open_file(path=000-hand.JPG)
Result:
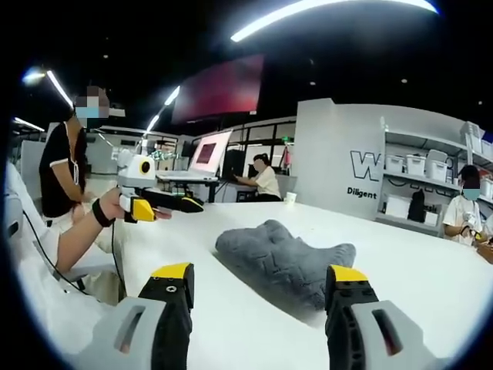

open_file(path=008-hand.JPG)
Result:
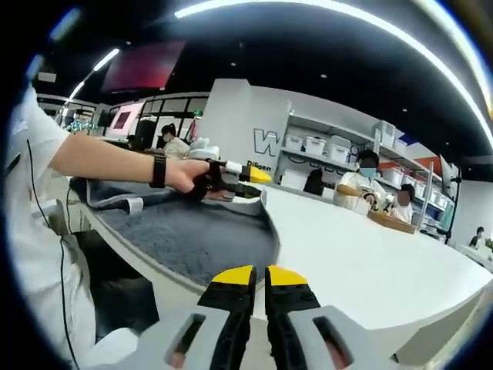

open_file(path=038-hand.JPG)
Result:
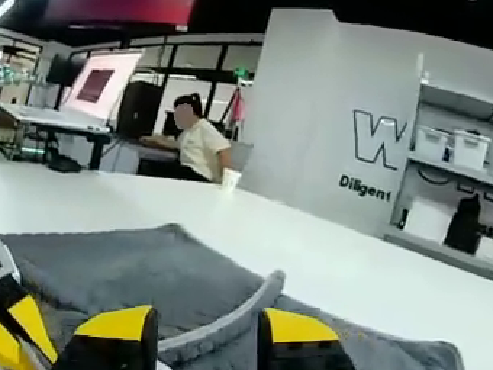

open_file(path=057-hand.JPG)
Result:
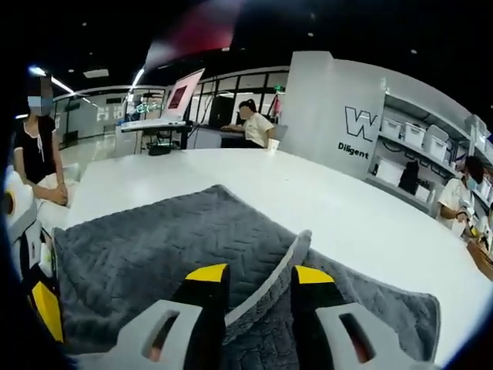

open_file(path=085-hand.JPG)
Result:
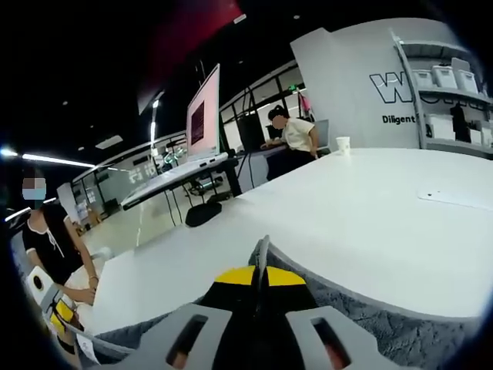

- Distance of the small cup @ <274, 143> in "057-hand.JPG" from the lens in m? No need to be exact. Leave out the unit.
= 1.0
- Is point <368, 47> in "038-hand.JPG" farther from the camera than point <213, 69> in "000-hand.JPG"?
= yes
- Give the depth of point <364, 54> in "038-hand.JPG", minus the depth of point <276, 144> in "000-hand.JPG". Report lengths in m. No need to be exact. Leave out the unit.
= -1.4
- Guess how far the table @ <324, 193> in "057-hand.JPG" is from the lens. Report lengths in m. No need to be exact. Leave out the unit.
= 0.5
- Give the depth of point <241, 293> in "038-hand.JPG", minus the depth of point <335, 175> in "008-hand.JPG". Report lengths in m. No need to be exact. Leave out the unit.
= -2.4
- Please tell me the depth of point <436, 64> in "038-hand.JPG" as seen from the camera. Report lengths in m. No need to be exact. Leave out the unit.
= 2.4
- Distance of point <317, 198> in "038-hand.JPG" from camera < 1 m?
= no
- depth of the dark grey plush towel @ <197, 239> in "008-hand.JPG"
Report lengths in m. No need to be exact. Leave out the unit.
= 0.2
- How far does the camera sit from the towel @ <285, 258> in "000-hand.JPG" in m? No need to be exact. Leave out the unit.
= 0.2
